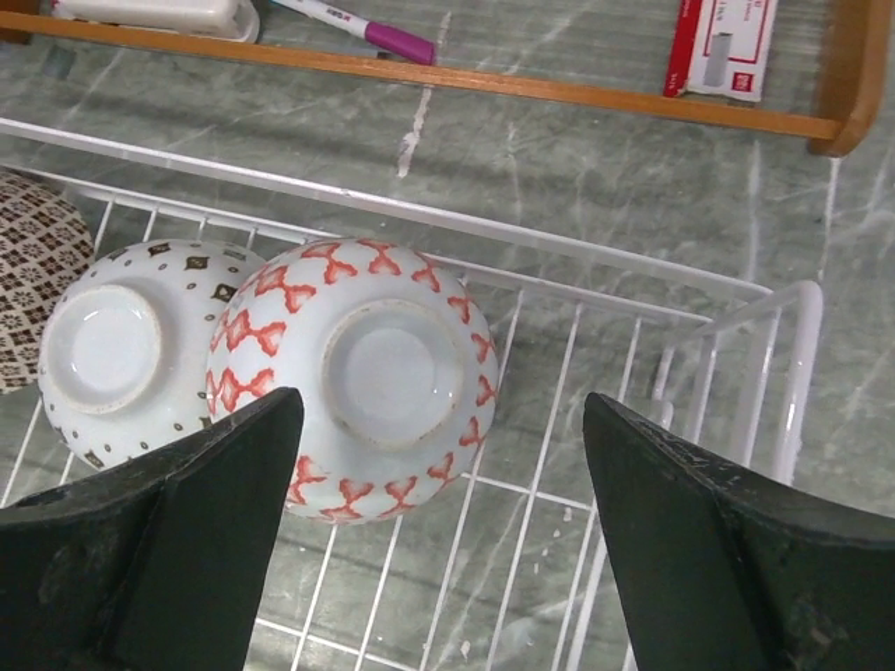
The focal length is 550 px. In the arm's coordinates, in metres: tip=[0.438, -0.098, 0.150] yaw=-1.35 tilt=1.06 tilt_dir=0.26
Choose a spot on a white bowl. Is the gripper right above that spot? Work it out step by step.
White bowl: pixel (353, 322)
Spot straight below the gripper: (457, 414)
Error right in the picture ≈ -0.031 m
Error up in the picture ≈ 0.027 m
Picture right, in the arm's axes = (cos(yaw), sin(yaw)) = (cos(-1.35), sin(-1.35)) = (0.219, -0.976)
Picture up, in the arm's axes = (-sin(yaw), cos(yaw)) = (0.976, 0.219)
Move = error right × picture right + error up × picture up = -0.031 × (0.219, -0.976) + 0.027 × (0.976, 0.219) = (0.020, 0.036) m
Target = tip + move = (0.438, -0.098) + (0.020, 0.036) = (0.458, -0.062) m
Length of the move = √(0.020² + 0.036²) = 0.041 m
Lined up (within 0.02 m)? 0.041 ≥ 0.02, so no
